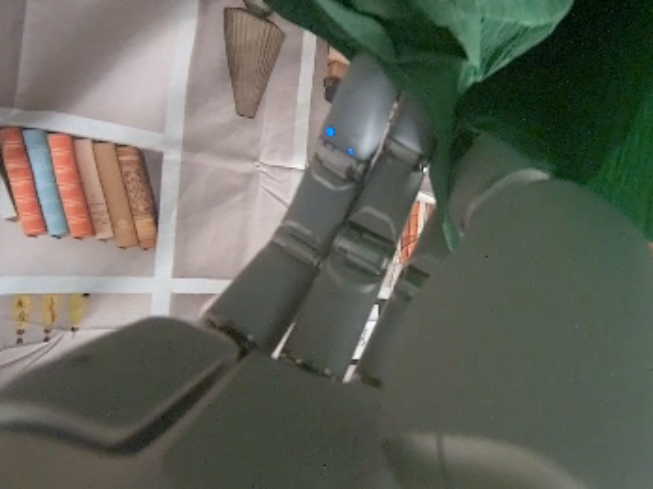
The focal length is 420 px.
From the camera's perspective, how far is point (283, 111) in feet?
1.990

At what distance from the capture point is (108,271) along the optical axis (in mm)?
531

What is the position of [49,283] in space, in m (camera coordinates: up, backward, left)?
(-0.041, -0.512, 0.275)

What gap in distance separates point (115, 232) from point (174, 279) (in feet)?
0.241

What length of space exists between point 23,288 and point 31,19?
247 millimetres

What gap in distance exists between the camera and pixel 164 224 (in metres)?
0.551

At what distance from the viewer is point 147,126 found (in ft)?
1.805

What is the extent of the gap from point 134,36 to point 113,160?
127mm

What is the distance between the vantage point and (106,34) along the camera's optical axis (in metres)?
0.533

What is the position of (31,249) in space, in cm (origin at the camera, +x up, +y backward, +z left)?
(-0.8, -50.6, 28.6)

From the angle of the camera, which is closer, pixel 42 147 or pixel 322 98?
pixel 42 147

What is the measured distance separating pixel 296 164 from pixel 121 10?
229 mm

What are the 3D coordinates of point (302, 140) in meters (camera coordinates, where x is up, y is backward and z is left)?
(0.131, -0.615, 0.026)

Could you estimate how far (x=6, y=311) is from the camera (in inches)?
19.68

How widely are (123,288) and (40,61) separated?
0.726 feet

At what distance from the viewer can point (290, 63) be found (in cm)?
61.2

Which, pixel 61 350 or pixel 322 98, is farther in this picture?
pixel 322 98

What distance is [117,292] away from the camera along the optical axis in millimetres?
532

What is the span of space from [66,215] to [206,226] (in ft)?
0.428

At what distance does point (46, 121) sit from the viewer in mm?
504
